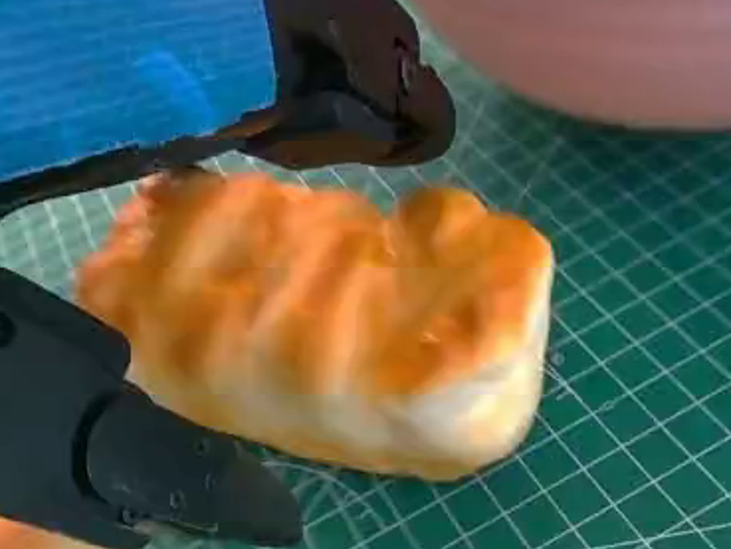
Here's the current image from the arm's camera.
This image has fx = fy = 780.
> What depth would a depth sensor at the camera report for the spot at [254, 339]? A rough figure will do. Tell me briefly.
The spot at [254, 339] has a depth from the camera of 0.15 m.
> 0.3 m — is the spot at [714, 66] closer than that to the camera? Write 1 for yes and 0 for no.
1
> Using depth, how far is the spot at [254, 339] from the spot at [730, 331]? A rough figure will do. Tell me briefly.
distance from the spot at [254, 339] to the spot at [730, 331] is roughly 0.11 m
